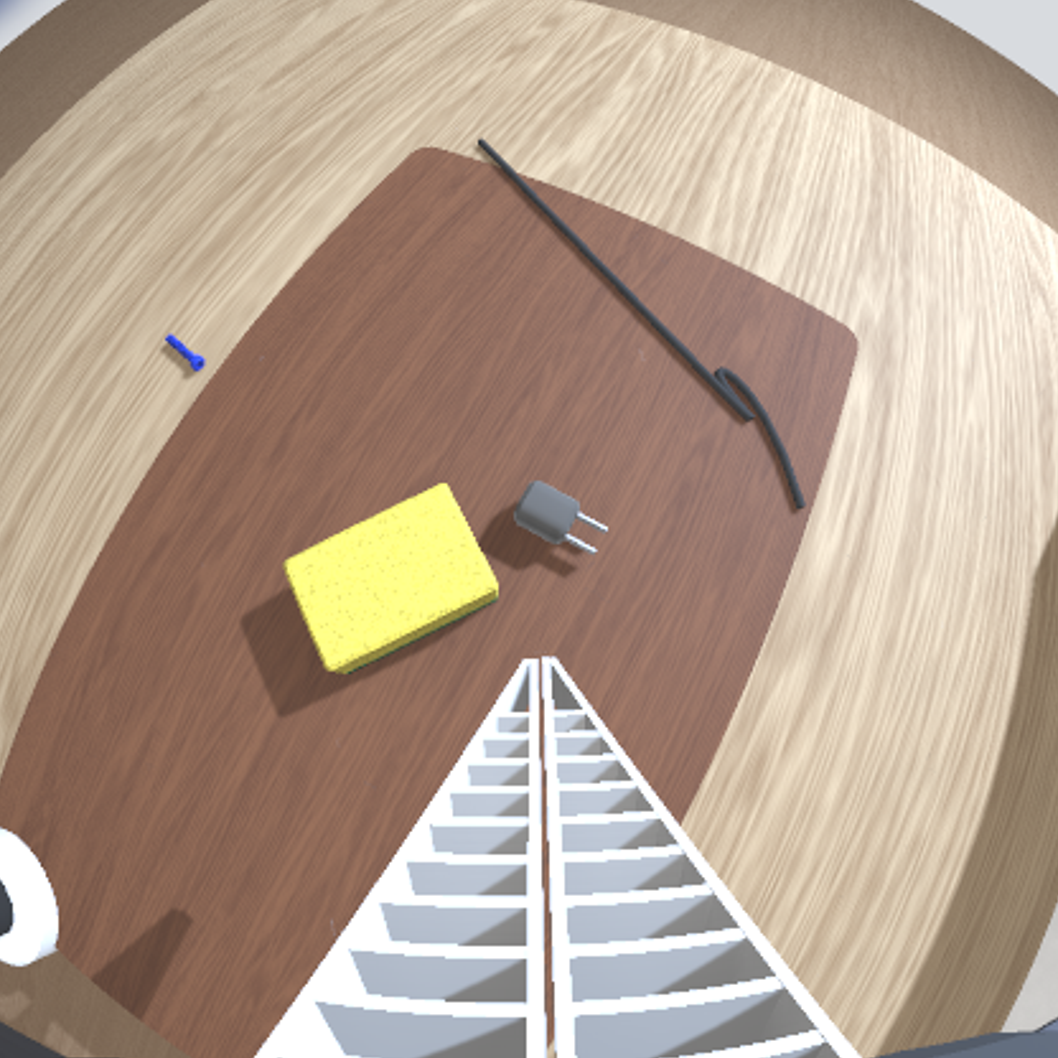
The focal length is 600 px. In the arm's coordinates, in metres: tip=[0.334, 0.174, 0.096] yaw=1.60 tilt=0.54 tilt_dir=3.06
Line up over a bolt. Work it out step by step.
Bolt: pixel (186, 352)
Going straight down, the gripper lands at: (519, 689)
Error right in the image ≈ -0.206 m
Error up in the image ≈ 0.197 m
Image right, in the arm's axes = (cos(yaw), sin(yaw)) = (cos(1.60), sin(1.60)) = (-0.029, 1.000)
Image up, in the arm's axes = (-sin(yaw), cos(yaw)) = (-1.000, -0.029)
Move = error right × image right + error up × image up = -0.206 × (-0.029, 1.000) + 0.197 × (-1.000, -0.029) = (-0.191, -0.212) m
Target = tip + move = (0.334, 0.174) + (-0.191, -0.212) = (0.143, -0.038) m
Distance to move = √((-0.191)² + (-0.212)²) = 0.285 m
Lined up before moving (within 0.02 m)? 0.285 ≥ 0.02, so no
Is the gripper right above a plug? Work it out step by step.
Plug: pixel (553, 515)
Going straight down, the gripper lands at: (519, 689)
Error right in the image ≈ 0.017 m
Error up in the image ≈ 0.082 m
Image right, in the arm's axes = (cos(yaw), sin(yaw)) = (cos(1.60), sin(1.60)) = (-0.029, 1.000)
Image up, in the arm's axes = (-sin(yaw), cos(yaw)) = (-1.000, -0.029)
Move = error right × image right + error up × image up = 0.017 × (-0.029, 1.000) + 0.082 × (-1.000, -0.029) = (-0.082, 0.015) m
Target = tip + move = (0.334, 0.174) + (-0.082, 0.015) = (0.252, 0.189) m
Distance to move = √((-0.082)² + 0.015²) = 0.083 m
Lined up (within 0.02 m)? 0.083 ≥ 0.02, so no
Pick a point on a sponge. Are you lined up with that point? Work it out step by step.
Sponge: pixel (390, 581)
Going straight down, the gripper lands at: (519, 689)
Error right in the image ≈ -0.058 m
Error up in the image ≈ 0.048 m
Image right, in the arm's axes = (cos(yaw), sin(yaw)) = (cos(1.60), sin(1.60)) = (-0.029, 1.000)
Image up, in the arm's axes = (-sin(yaw), cos(yaw)) = (-1.000, -0.029)
Move = error right × image right + error up × image up = -0.058 × (-0.029, 1.000) + 0.048 × (-1.000, -0.029) = (-0.046, -0.059) m
Target = tip + move = (0.334, 0.174) + (-0.046, -0.059) = (0.288, 0.115) m
Distance to move = √((-0.046)² + (-0.059)²) = 0.075 m
Lined up (within 0.02 m)? 0.075 ≥ 0.02, so no
